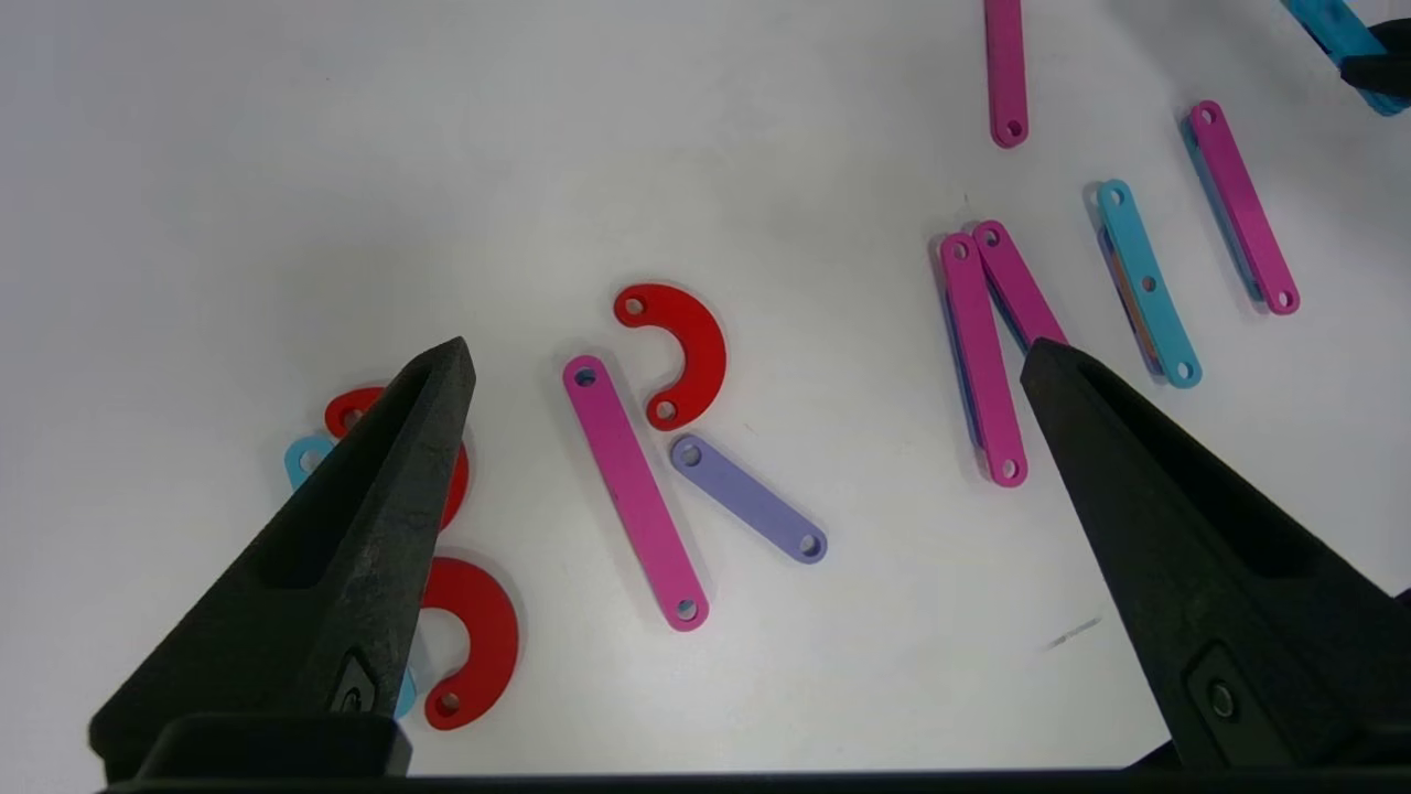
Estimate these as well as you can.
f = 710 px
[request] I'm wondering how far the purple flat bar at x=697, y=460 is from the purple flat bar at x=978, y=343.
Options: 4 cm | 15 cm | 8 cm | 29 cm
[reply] 15 cm
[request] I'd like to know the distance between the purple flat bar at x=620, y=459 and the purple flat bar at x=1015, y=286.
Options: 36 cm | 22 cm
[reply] 22 cm
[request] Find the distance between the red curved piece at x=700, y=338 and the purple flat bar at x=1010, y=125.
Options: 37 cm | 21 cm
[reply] 21 cm
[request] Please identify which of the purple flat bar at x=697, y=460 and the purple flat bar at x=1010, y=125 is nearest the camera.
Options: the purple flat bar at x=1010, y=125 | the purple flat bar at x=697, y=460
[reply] the purple flat bar at x=697, y=460
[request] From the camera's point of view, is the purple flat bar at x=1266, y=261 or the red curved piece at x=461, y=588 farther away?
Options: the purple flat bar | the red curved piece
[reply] the purple flat bar
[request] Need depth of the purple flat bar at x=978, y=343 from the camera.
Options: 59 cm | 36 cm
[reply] 36 cm
